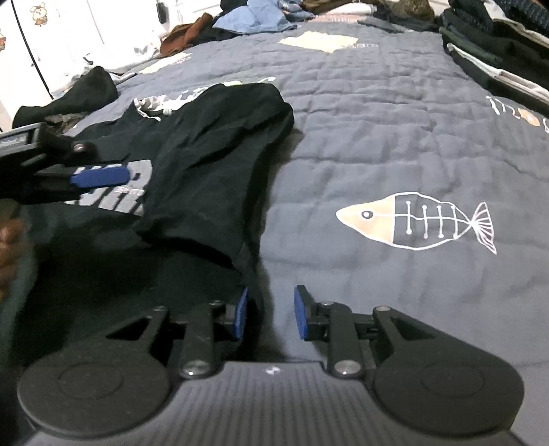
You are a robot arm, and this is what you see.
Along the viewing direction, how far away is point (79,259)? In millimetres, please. About 197mm.
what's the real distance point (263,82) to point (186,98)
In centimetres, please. About 14.4cm.
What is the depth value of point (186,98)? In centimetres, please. About 41.4cm.
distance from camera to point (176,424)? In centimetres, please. About 3.4cm.
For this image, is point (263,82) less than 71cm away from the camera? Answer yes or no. Yes.
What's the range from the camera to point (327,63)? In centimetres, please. About 42.0cm.
